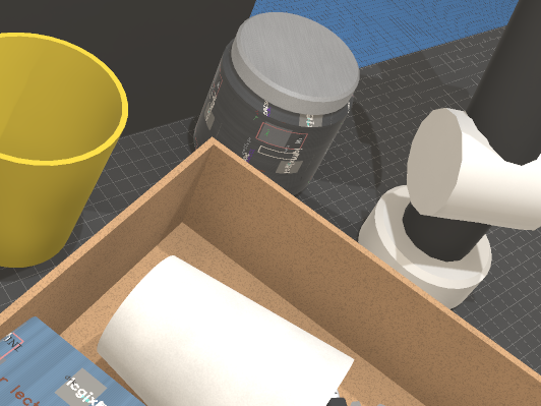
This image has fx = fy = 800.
Tell me how far it is between the jar at column 280, row 96 and the cup at column 28, row 121. [centimetres] 14.4 cm.
What's the camera depth reading for the jar at column 280, row 96? [centimetres] 46.9 cm.
How far away from the viewer does the surface at column 84, row 226 sit? [centimetres] 47.8 cm.
Find the depth of the surface at column 406, row 392. [centimetres] 47.5 cm.
Length of the straight line joining the surface at column 25, row 150 and the surface at column 530, row 369? [centimetres] 30.4 cm.
Please report the distance between the lens and the cup at column 28, row 121. [centimetres] 45.1 cm.
